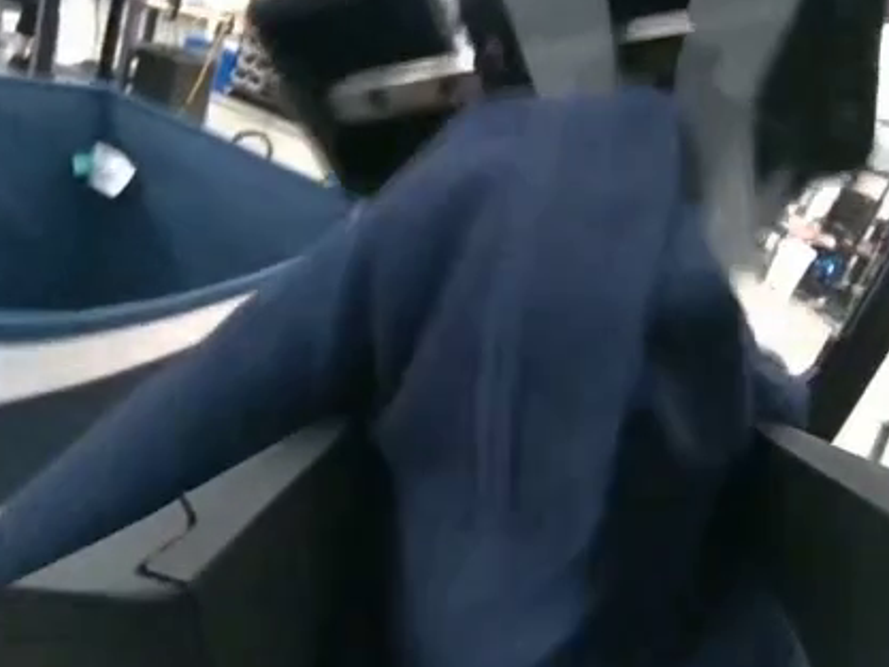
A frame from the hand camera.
**Question:** Give the sideways, vertical and forward/back distances from the fingertips to the navy garment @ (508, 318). Reply in plain English.
**Answer:** The navy garment is 0 inches to the left, 1 inch up and 1 inch back.

